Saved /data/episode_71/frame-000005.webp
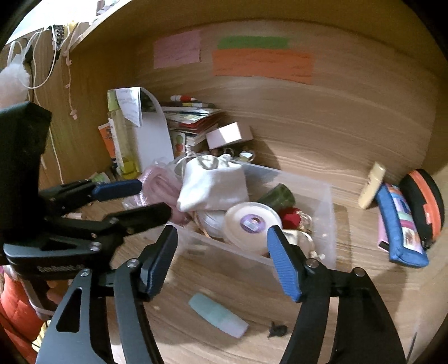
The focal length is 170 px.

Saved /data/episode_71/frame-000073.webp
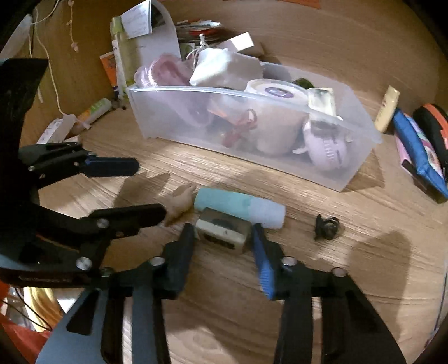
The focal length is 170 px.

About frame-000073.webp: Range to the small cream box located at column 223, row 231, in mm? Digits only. 107
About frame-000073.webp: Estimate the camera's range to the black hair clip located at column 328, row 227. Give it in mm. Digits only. 111
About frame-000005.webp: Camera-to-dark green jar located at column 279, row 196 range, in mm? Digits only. 240
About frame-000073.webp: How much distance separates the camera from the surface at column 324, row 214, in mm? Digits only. 133
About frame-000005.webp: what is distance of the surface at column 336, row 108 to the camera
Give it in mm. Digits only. 251
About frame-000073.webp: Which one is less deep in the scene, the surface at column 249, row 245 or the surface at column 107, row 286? surface at column 107, row 286
